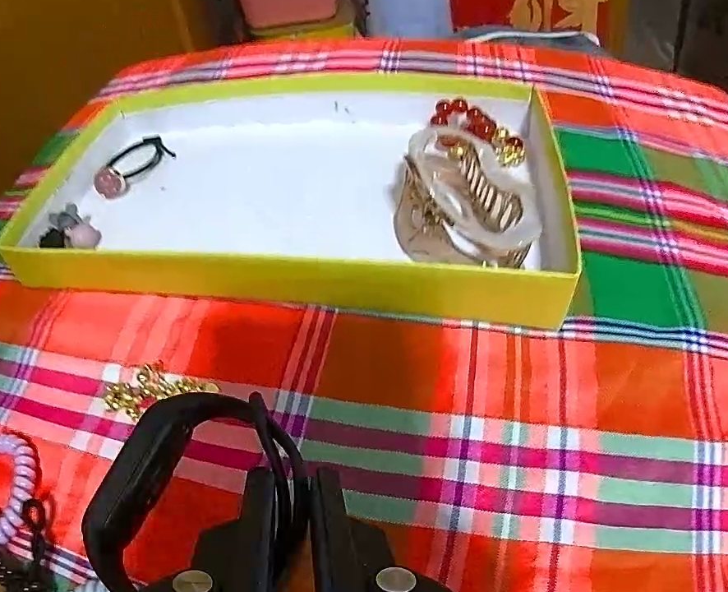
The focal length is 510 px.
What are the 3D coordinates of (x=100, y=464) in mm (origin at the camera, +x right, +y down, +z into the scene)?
(-103, 65, 173)

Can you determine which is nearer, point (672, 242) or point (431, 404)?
point (431, 404)

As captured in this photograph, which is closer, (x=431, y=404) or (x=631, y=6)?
(x=431, y=404)

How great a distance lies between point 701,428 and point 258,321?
192 mm

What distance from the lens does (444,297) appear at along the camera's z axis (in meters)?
0.195

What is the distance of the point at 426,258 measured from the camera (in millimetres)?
214

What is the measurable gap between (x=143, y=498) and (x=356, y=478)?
77mm

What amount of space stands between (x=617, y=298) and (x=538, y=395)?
0.218 feet

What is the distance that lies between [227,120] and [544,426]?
0.265m

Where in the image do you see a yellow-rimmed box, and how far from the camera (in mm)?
(291,279), 202 mm

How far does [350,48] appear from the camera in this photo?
0.384 meters

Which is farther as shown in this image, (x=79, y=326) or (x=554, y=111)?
(x=554, y=111)

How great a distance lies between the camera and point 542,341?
0.645 feet

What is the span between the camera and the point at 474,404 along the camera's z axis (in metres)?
0.181

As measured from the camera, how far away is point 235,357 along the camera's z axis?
201 millimetres

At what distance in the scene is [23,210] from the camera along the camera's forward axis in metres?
0.237

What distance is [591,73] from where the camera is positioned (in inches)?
13.67

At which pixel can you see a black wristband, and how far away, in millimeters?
(159, 463), 117 millimeters

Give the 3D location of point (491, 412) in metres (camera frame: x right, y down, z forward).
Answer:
(0.048, 0.041, 0.178)
